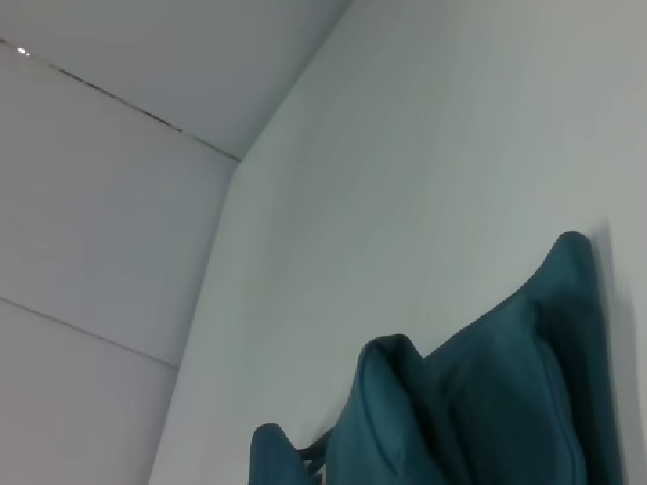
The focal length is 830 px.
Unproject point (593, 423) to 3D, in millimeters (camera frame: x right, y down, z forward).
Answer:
(106, 71, 328)

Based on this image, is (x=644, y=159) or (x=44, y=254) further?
(x=44, y=254)

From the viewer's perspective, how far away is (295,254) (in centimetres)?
83.1

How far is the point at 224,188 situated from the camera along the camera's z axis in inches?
51.85

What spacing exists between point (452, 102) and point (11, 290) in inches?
26.45

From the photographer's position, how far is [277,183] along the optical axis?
1.042 meters

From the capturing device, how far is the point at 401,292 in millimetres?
558

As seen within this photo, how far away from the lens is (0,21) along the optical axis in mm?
1196

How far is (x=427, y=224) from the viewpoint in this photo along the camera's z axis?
22.42 inches

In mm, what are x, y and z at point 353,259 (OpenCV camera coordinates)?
(24, 13, 676)

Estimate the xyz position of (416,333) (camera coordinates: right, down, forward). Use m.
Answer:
(0.057, 0.056, 0.510)

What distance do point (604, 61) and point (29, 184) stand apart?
883mm

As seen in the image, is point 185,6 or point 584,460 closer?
point 584,460

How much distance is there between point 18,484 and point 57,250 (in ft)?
1.033

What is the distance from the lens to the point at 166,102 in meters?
1.279

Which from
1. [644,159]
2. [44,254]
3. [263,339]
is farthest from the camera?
[44,254]

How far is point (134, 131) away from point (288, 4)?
1.044ft

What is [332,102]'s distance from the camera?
3.183 ft

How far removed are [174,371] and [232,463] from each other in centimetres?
40.5

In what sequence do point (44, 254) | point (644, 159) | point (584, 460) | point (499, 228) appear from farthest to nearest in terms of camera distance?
point (44, 254) > point (499, 228) > point (644, 159) > point (584, 460)

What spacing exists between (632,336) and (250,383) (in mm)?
491

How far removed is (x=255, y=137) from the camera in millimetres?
1311

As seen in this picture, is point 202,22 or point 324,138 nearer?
point 324,138
